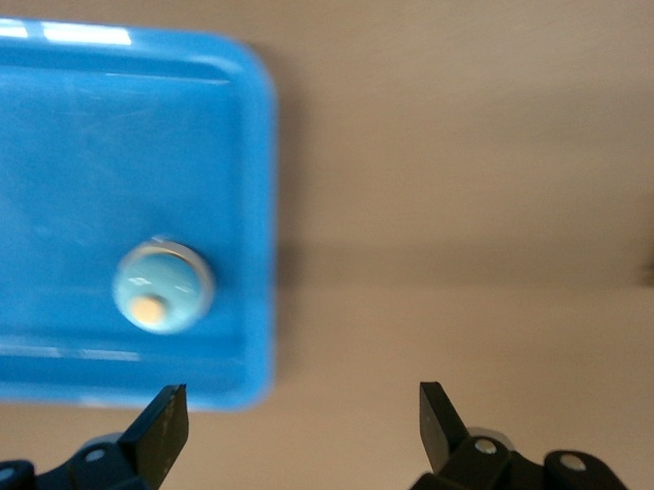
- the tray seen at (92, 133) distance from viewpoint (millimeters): 253
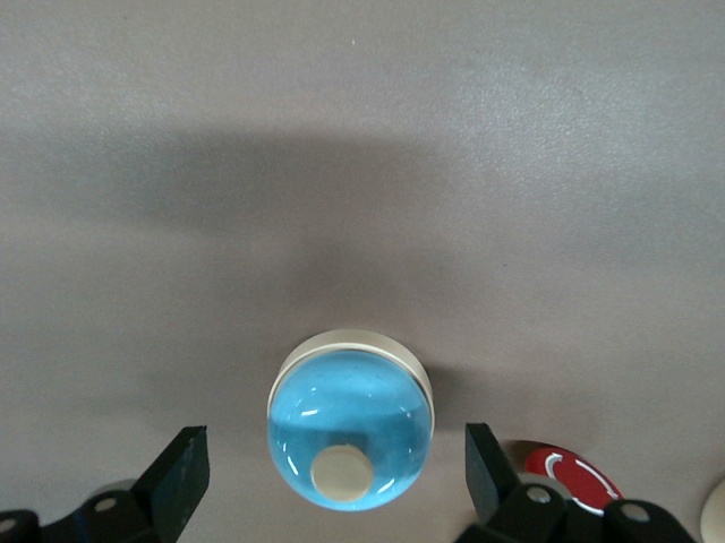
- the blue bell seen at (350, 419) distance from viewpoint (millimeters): 139
